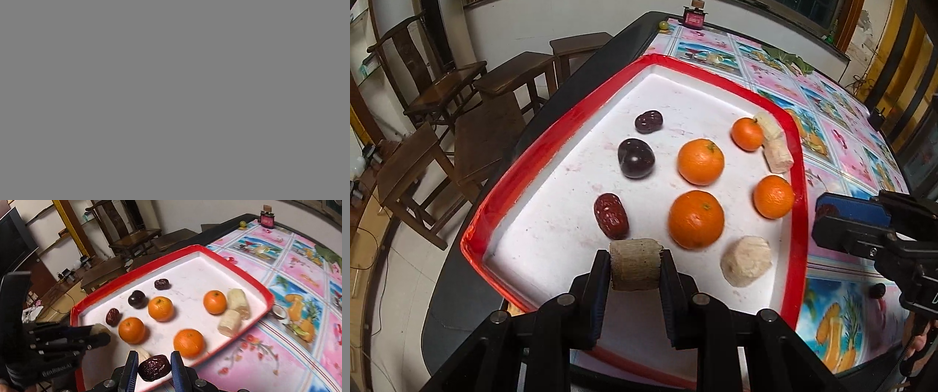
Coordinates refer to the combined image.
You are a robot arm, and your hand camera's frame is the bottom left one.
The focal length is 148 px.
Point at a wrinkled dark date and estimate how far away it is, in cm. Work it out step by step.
Location: (154, 367)
Endpoints: (148, 357), (159, 378)
Size in the image = sqrt((159 - 148)**2 + (378 - 357)**2) = 24 px
Real size ~ 1.9 cm
Depth = focal length * real size / size in the image = 148 * 1.9 / 24 = 11.7 cm
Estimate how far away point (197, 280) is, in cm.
25.4
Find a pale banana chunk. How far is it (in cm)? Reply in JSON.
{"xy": [100, 328], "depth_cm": 20.7}
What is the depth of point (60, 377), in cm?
21.0
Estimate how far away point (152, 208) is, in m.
1.534
